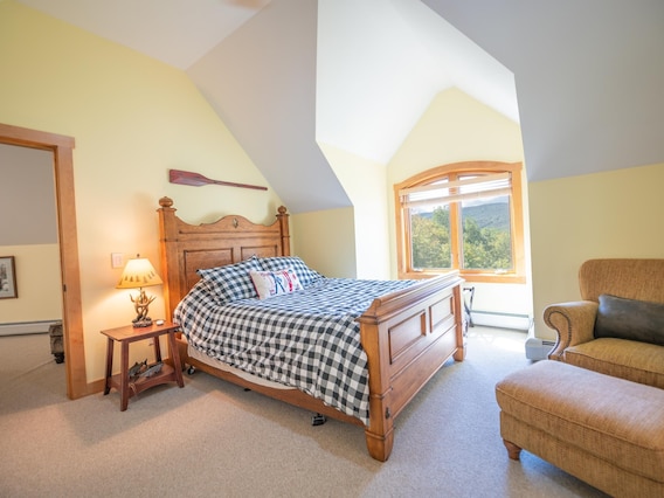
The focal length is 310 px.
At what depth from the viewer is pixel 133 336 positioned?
2370 millimetres

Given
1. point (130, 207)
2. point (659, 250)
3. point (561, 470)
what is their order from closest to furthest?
point (561, 470)
point (659, 250)
point (130, 207)

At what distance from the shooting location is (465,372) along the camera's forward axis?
8.62ft

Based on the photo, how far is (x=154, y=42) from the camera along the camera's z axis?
2.80 m

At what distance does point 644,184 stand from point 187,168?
160 inches

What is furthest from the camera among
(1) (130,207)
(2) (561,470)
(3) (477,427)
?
(1) (130,207)

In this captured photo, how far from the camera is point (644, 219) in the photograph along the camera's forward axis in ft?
7.56

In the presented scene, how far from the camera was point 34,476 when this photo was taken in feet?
5.43

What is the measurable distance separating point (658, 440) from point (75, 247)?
365 centimetres

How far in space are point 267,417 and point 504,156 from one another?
3.70 meters

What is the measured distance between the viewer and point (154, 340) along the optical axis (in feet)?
9.44

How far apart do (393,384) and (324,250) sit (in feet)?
8.56

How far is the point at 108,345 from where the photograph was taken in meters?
2.55

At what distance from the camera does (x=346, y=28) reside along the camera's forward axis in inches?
101

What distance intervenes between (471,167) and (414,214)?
100 centimetres

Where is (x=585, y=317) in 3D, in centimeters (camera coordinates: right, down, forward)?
(175, 47, 208)

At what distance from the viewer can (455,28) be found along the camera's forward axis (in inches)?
84.8

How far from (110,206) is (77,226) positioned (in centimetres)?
30

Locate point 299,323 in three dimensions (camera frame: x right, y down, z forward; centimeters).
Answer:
(-20, 48, 197)

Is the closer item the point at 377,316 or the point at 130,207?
the point at 377,316

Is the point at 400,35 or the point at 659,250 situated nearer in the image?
the point at 659,250

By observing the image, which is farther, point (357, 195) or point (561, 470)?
point (357, 195)

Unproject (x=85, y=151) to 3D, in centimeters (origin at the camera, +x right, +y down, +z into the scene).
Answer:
(-208, -82, 261)
